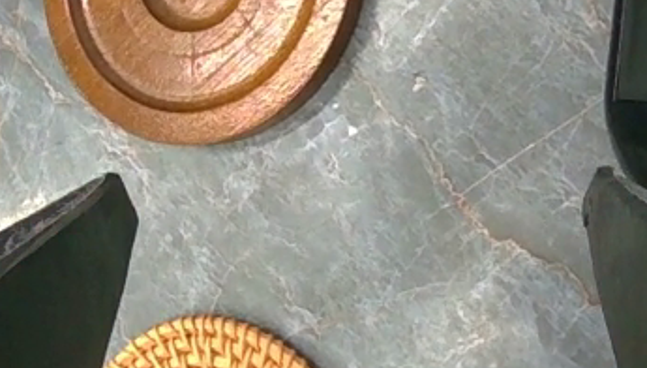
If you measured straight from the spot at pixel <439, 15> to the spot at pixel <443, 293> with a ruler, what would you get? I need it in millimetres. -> Approx. 79 mm.
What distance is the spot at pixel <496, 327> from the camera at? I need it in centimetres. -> Approx. 22.6 cm.
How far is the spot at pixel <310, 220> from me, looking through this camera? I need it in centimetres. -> Approx. 24.6 cm.
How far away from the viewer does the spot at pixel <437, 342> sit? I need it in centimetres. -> Approx. 23.3 cm.
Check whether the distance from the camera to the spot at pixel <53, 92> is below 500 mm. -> Yes.
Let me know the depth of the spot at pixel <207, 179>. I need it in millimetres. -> Approx. 259 mm.
